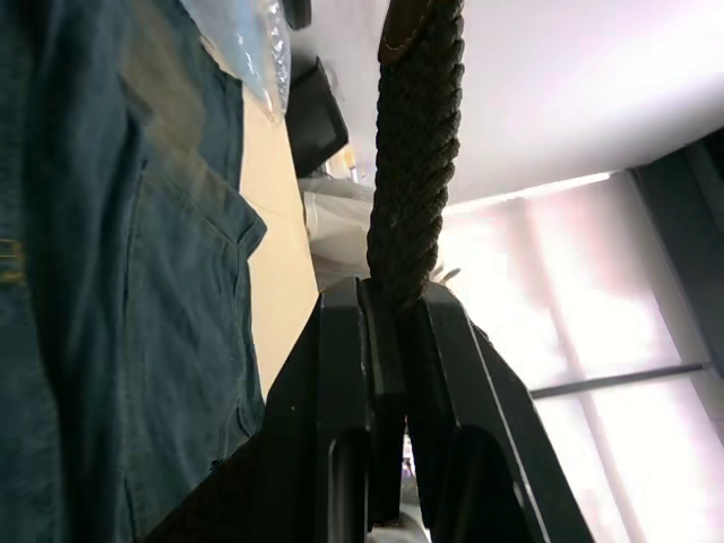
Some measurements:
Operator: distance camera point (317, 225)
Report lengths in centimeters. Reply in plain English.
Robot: Point (317, 225) is at a depth of 83 cm.
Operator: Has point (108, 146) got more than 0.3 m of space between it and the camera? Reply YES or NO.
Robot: NO.
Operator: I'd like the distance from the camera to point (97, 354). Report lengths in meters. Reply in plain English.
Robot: The camera sees point (97, 354) at a depth of 0.19 m.
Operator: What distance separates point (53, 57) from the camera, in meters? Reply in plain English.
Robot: Measured from the camera, point (53, 57) is 0.20 m away.
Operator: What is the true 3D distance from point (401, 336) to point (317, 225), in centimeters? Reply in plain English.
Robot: Measured in 3D, the distance from point (401, 336) to point (317, 225) is 76 cm.
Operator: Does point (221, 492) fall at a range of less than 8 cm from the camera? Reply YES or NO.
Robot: YES.
